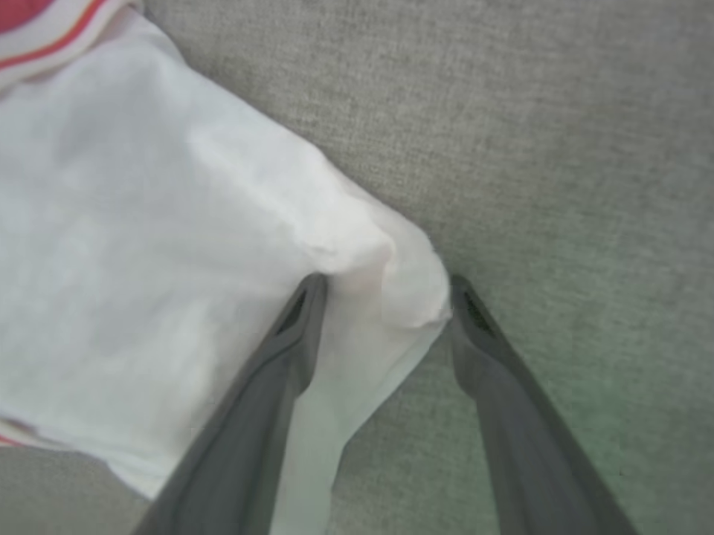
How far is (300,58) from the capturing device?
0.086 metres

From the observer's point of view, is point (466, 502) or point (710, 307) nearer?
point (710, 307)

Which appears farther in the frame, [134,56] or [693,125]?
[134,56]

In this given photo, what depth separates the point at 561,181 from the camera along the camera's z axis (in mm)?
79

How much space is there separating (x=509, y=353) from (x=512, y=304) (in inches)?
0.62

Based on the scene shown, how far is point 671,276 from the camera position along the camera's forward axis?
0.079m

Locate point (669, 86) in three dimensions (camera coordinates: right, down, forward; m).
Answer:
(0.067, -0.039, 0.071)

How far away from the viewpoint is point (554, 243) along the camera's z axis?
0.083 m

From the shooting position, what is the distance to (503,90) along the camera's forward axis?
0.257ft

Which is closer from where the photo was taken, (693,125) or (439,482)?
(693,125)

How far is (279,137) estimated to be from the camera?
0.092m

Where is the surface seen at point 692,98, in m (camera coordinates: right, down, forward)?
(0.072, -0.037, 0.071)

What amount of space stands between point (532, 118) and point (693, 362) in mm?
72

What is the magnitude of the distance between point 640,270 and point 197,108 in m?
0.116

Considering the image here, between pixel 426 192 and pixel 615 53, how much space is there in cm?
5.0

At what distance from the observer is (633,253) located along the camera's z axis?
79 mm

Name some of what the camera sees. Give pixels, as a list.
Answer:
- white sleeve (129, 261)

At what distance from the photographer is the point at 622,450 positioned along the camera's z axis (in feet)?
0.299
